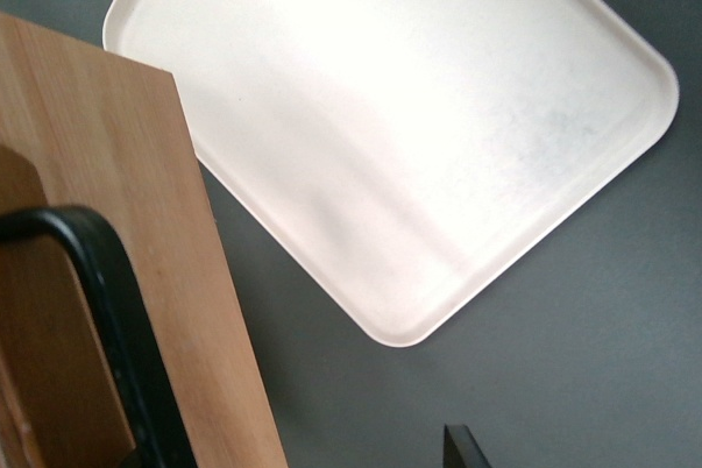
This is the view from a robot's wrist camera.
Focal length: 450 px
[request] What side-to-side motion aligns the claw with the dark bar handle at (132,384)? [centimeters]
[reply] Left: 3.9cm.
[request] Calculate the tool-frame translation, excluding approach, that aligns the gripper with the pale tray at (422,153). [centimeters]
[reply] Right: 7.3cm / up: 12.3cm.
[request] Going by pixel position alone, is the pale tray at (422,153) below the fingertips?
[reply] No.
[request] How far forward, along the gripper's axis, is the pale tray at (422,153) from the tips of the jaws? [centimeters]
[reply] 19.3cm.
